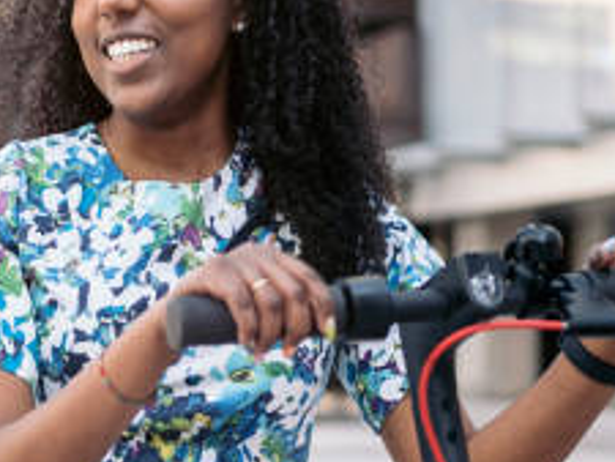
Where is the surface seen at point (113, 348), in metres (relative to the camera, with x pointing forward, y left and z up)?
(1.41, 0.17, -0.10)

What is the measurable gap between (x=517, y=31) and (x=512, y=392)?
671 cm

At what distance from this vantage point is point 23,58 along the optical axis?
78.6 inches

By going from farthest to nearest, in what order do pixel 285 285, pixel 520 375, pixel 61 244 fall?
pixel 520 375 > pixel 61 244 > pixel 285 285

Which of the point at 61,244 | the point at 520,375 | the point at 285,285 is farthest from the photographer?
the point at 520,375

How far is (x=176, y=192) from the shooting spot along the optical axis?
1.76 m

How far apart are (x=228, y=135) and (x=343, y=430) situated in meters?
22.5

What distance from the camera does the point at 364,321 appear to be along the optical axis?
1264 mm

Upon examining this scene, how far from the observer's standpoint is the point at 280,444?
1.73 meters

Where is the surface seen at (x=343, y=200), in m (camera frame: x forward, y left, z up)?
(1.83, -0.04, 0.03)

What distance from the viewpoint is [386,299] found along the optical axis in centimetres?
127

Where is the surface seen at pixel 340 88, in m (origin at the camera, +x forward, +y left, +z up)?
(1.91, -0.04, 0.17)

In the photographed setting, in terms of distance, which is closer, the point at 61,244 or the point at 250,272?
the point at 250,272

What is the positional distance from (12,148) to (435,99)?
28.0 meters

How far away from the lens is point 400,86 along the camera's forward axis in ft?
98.0

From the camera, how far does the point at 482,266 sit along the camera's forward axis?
52.0 inches

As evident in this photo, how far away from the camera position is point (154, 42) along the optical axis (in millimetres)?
1733

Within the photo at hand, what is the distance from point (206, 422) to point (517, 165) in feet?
83.3

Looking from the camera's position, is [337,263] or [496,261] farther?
[337,263]

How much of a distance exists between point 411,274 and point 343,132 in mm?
188

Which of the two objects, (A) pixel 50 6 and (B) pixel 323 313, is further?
(A) pixel 50 6

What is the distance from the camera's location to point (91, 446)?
145 centimetres

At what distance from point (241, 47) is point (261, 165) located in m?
0.15
